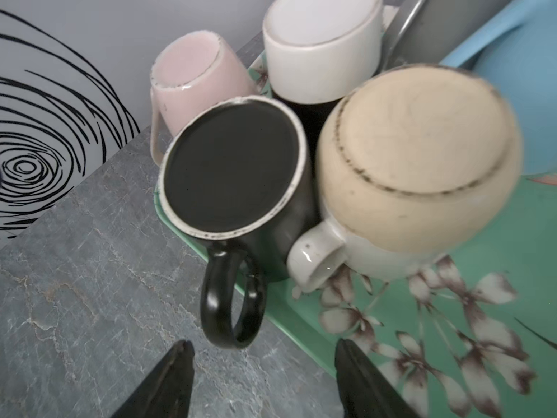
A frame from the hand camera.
planar end effector move to the black mug at (237, 196): left 11 mm, up 44 mm
TCP to the cream mug at (419, 162) along tool axis: 33 mm
jaw tip to the blue mug at (548, 42) distance: 196 mm
the black mug at (237, 196) forward offset from the fingertips along the approach axis: 43 mm
finger alignment to the cream mug at (419, 162): right 64 mm, up 61 mm
